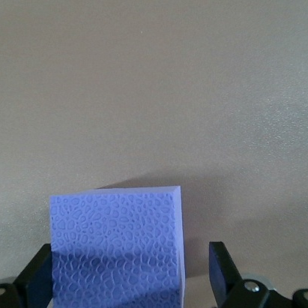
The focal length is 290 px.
<question>Need the left-right offset of the purple block at column 115, row 252 wrt the fingertips. In millimeters, please.</question>
<answer>My estimate is 6 millimeters to the left.</answer>
